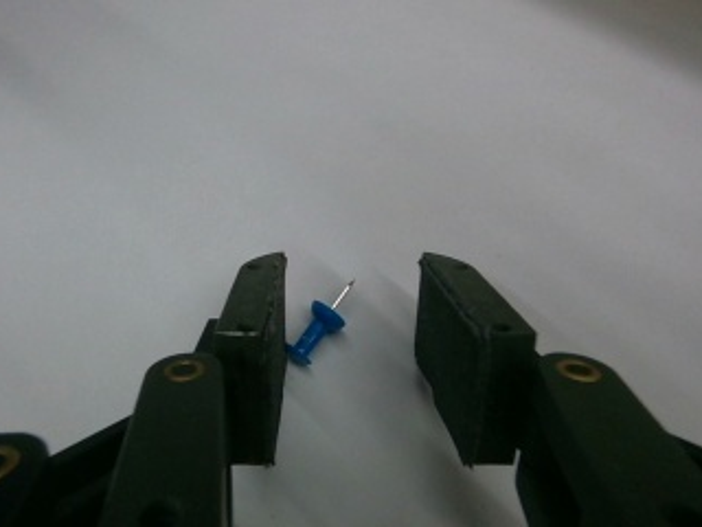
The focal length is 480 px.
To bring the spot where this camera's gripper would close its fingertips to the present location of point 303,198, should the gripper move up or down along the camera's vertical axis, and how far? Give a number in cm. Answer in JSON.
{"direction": "up", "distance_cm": 2.4}

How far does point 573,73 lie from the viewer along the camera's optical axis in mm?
159

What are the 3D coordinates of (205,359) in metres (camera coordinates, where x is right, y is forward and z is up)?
(-0.020, 0.065, -0.013)

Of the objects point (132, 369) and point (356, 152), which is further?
point (356, 152)

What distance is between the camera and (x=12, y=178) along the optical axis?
12.6 centimetres

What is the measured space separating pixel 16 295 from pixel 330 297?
0.253 feet

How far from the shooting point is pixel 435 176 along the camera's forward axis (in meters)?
0.135

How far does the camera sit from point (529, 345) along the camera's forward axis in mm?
68

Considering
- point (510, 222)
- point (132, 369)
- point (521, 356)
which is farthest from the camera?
point (510, 222)

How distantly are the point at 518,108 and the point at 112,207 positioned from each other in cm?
12.2

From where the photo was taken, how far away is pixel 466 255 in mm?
124

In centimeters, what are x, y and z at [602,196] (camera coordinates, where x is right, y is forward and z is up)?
(6.8, 13.6, 1.8)

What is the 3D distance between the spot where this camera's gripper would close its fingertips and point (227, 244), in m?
0.034

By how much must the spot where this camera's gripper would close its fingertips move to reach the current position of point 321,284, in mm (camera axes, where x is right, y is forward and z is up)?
(-7, 4, 1)

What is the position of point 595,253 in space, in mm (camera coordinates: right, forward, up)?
(62, 127, 3)

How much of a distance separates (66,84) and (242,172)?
0.069 metres

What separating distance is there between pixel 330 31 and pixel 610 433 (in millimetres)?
150

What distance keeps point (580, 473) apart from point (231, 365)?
0.044m

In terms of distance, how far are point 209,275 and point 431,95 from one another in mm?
88

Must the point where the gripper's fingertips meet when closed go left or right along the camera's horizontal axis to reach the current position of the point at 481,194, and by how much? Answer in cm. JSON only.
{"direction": "right", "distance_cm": 3.6}

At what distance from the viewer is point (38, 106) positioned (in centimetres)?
14.0

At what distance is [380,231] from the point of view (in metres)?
0.125

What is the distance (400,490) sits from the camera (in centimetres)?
9.7

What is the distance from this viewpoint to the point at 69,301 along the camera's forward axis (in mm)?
110

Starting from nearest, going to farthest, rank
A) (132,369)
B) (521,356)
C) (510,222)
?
1. (521,356)
2. (132,369)
3. (510,222)

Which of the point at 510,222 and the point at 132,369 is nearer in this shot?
the point at 132,369

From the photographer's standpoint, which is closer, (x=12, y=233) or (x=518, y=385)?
(x=518, y=385)
